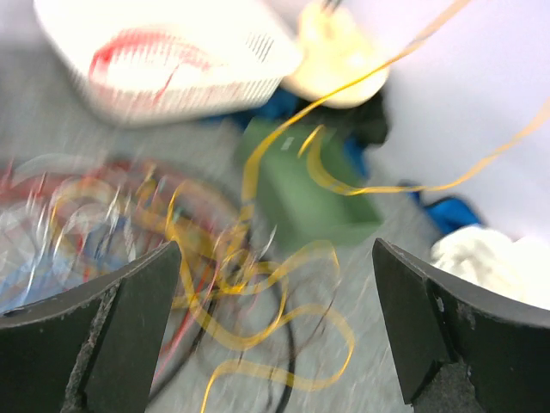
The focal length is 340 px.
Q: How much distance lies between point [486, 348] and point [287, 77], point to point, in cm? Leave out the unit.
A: 63
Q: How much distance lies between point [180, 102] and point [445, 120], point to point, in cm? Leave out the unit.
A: 56
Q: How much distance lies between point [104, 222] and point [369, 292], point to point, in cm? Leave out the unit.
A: 38
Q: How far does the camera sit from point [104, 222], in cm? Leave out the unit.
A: 37
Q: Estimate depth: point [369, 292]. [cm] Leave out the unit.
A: 51
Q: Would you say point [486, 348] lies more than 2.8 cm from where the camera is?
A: yes
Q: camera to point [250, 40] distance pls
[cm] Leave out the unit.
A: 64
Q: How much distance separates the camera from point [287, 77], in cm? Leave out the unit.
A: 63
